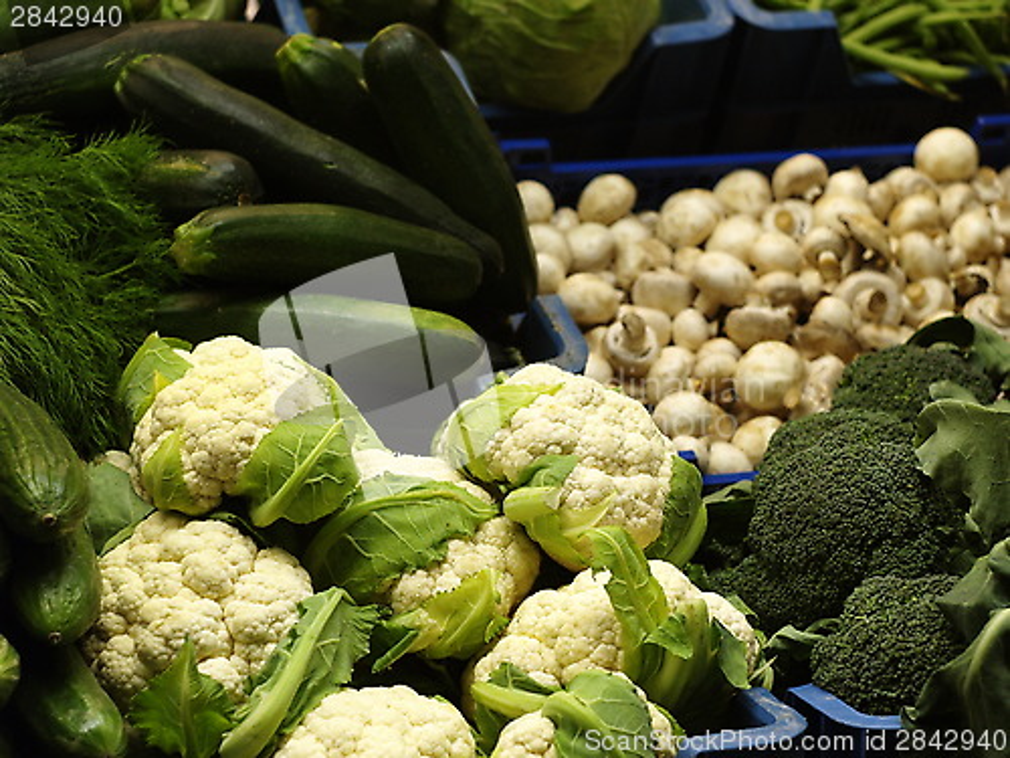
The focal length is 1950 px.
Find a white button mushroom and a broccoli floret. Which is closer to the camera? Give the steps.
White button mushroom: pixel (663, 290), depth ≈ 136.6 cm
Broccoli floret: pixel (839, 528), depth ≈ 99.3 cm
Depths: 99.3 < 136.6
Closer: broccoli floret
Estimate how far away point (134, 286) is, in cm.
106.1
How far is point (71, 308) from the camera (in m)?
0.997
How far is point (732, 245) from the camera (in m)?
1.397
